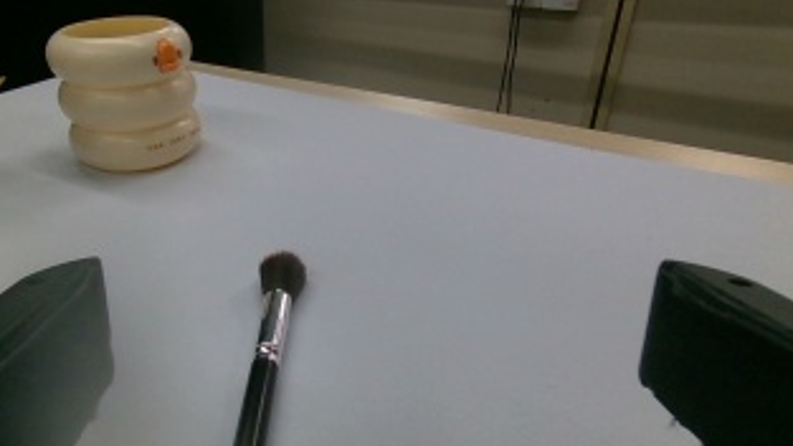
From the camera's viewpoint, the farther of the cream ribbed holder at (117, 57) and the makeup brush at (282, 267) is the cream ribbed holder.
In reality, the cream ribbed holder at (117, 57) is 4 in wide.
